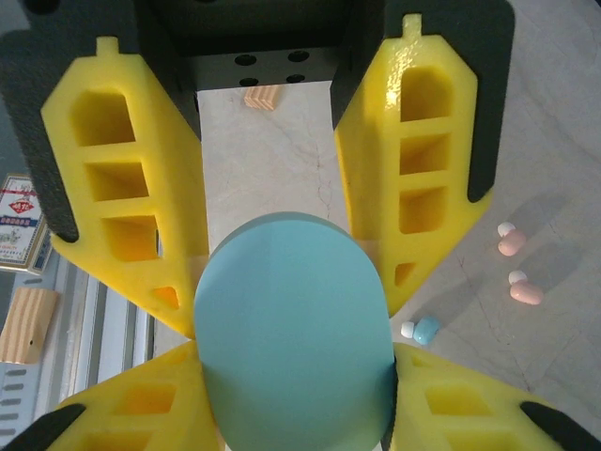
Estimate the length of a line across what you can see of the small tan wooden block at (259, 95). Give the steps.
True span ≈ 3.1 cm
Endpoints: (245, 93), (277, 98)
Span in the image = √((277 - 245)² + (98 - 93)²) = 32 px
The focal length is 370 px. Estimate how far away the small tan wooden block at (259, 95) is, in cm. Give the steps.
Depth = focal length · true span / span in the image = 370 · 3.1 / 32 = 35.8 cm
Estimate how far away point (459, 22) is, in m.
0.068
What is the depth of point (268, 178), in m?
0.340
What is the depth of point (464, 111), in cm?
7.2
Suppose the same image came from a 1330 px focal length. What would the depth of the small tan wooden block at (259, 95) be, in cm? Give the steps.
Depth = focal length · true span / span in the image = 1330 · 3.1 / 32 = 128.8 cm
